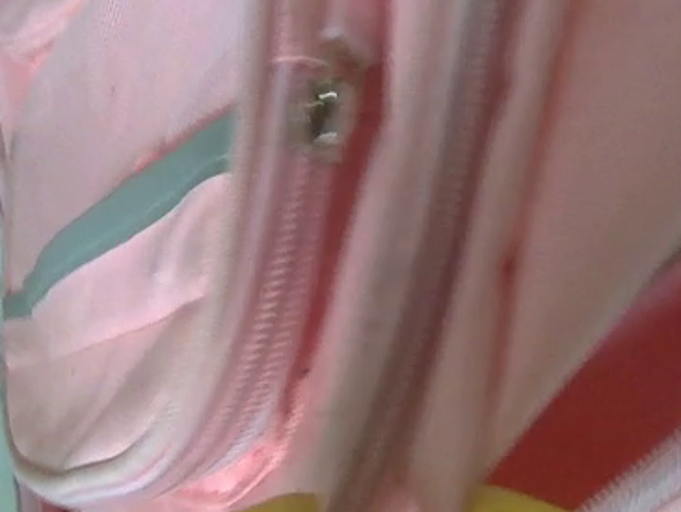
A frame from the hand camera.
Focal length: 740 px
**closer one? the spot at column 129, row 207 / the spot at column 600, row 289**
The spot at column 600, row 289

**Is the spot at column 339, row 155 farther from the camera than the spot at column 47, row 49, or is it the other way around?**
The spot at column 47, row 49

**At what distance from the camera does the spot at column 164, row 187 appear? Roughly is fine.**
18 centimetres

**I need to know which is nearer the camera, the spot at column 678, row 58 or the spot at column 408, row 444.**
The spot at column 408, row 444

**Estimate how far the spot at column 164, row 187 lies from the spot at column 600, row 289 in the physical scene. Roughly is fine.**
11 centimetres

